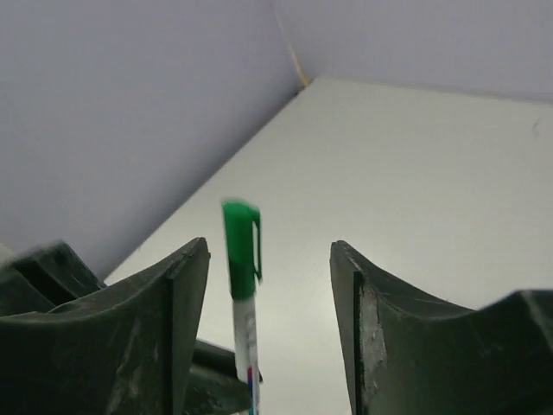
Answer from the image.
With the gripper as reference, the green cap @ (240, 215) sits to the left.
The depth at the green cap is 13 centimeters.
